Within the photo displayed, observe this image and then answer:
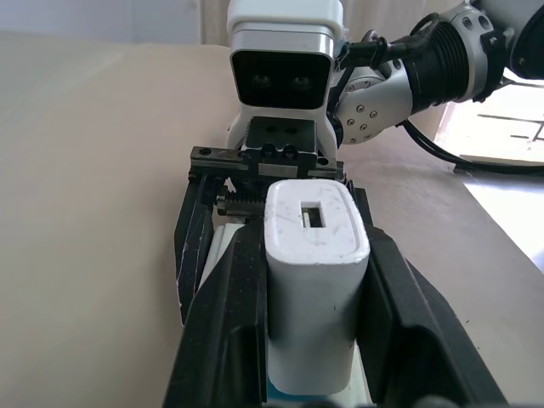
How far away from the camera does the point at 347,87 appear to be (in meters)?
0.224

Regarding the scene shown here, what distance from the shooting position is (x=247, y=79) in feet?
0.470

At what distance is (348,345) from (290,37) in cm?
10.5

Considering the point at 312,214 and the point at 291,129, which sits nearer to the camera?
the point at 312,214

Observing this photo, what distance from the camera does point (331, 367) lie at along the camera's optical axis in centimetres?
8.0

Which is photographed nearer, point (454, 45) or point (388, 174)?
point (454, 45)

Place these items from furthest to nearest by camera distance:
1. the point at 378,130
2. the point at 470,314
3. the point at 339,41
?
1. the point at 378,130
2. the point at 470,314
3. the point at 339,41

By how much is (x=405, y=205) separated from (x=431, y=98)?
8.3 centimetres

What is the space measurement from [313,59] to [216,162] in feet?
0.211

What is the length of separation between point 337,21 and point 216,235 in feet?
0.329

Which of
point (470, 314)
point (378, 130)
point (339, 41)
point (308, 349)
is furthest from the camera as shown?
point (378, 130)

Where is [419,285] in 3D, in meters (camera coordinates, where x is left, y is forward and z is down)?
(-0.029, 0.066, 0.016)

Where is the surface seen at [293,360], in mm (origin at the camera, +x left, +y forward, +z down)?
(-5, 79, 37)

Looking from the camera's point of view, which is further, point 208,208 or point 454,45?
point 454,45

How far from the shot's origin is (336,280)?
0.224 ft

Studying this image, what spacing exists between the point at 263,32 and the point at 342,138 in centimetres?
13.2

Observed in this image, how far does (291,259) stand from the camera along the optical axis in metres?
0.067

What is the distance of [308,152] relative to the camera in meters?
0.149

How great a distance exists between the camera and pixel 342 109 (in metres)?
0.229

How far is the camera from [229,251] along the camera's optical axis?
0.255 feet

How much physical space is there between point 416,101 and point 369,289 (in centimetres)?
20.9

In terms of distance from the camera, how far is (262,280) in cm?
6.7

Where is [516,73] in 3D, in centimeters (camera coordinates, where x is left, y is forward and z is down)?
(-17.3, 23.4, -9.4)
